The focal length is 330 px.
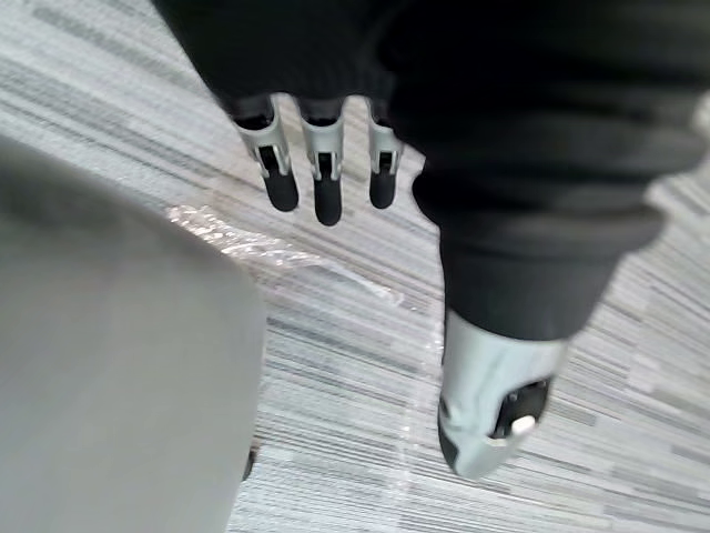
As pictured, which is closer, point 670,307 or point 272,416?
point 272,416

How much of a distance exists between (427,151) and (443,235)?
0.050ft

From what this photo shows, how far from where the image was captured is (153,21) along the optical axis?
1.731 ft

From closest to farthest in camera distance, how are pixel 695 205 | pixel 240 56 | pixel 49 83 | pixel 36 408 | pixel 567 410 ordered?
pixel 240 56 → pixel 36 408 → pixel 49 83 → pixel 567 410 → pixel 695 205

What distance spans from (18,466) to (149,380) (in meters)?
0.048

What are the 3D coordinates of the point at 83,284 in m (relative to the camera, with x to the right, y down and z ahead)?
(-0.114, 0.004, 0.136)

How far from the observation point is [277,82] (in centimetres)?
7.6

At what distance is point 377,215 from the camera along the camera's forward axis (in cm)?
65.2

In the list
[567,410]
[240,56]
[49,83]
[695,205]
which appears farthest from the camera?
[695,205]

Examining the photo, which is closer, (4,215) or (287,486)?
(4,215)

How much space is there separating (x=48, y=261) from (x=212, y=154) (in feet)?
1.571

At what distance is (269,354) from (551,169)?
57.4cm

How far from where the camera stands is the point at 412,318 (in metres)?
0.668

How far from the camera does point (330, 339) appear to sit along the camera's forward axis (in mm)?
607

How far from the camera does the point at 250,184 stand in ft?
1.867

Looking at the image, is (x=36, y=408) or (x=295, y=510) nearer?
(x=36, y=408)

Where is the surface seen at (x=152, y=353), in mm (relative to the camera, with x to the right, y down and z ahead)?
(-96, 35, 152)

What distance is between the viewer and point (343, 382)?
0.613m

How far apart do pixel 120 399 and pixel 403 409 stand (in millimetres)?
580

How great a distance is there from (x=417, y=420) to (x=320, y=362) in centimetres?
23.4

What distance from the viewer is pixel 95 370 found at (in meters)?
0.134

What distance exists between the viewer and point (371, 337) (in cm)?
63.6

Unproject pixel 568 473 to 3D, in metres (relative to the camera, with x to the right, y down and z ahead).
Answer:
(0.477, 0.467, 0.794)
